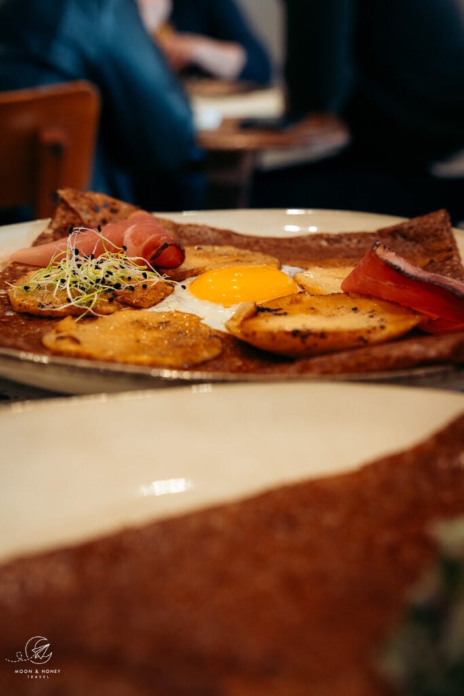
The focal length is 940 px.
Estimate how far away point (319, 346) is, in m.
0.337
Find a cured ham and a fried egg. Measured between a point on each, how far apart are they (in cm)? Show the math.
Cured ham: pixel (113, 239), depth: about 42.2 cm
Fried egg: pixel (228, 291), depth: about 39.4 cm
Difference across the image: about 5.8 cm
Depth difference = 42.2 - 39.4 = 2.8 cm
Distance = sqrt(difference across the image^2 + depth difference^2) = sqrt(5.8^2 + 2.8^2) = 6.4 cm
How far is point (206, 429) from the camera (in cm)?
28.5
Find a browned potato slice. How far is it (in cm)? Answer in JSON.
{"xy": [318, 323], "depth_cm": 34.7}
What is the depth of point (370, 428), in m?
0.286
